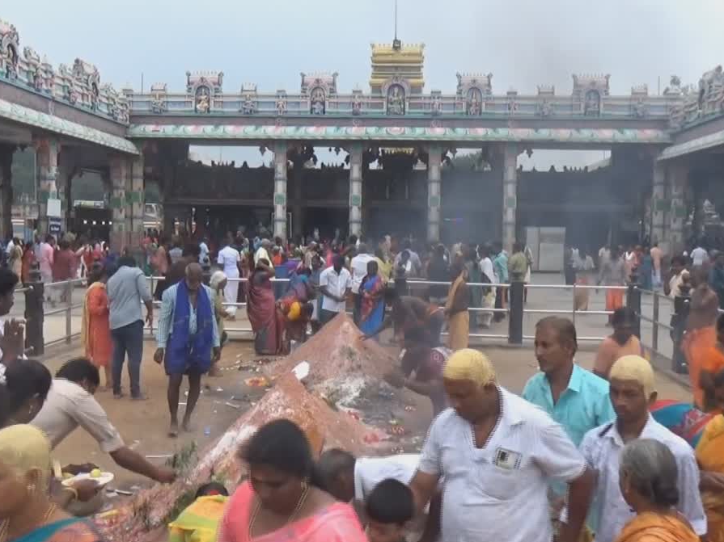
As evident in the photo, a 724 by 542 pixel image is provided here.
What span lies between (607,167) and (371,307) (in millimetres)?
21825

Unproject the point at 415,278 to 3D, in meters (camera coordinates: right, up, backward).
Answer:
(0.88, -0.12, -13.06)

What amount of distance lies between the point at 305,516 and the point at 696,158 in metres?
25.2

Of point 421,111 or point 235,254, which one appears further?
point 421,111

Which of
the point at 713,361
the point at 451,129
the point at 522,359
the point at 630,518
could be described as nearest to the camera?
the point at 630,518

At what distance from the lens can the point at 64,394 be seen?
3.54 metres

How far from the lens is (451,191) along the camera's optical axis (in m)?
29.6

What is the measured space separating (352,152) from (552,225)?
8.60 metres

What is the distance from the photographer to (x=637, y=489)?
7.87ft

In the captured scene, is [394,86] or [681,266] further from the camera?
[394,86]

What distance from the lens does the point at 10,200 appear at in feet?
82.1

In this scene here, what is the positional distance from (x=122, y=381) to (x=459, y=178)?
72.5ft

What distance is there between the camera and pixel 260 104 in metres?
26.0

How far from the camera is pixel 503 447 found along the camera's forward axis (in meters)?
2.62

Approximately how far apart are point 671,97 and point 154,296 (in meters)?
18.8

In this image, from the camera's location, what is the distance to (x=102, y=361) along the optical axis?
832 cm

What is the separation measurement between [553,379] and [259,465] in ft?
5.66

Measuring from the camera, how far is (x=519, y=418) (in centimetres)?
266

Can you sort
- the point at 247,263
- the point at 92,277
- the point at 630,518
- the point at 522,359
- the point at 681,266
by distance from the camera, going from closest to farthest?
1. the point at 630,518
2. the point at 92,277
3. the point at 522,359
4. the point at 681,266
5. the point at 247,263

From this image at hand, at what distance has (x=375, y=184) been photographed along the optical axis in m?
30.0

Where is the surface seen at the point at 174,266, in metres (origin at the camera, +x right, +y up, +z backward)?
(-1.91, 0.04, -8.13)

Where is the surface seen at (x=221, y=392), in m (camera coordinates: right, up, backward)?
(-1.50, -1.30, -8.48)

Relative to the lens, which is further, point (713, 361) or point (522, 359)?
point (522, 359)
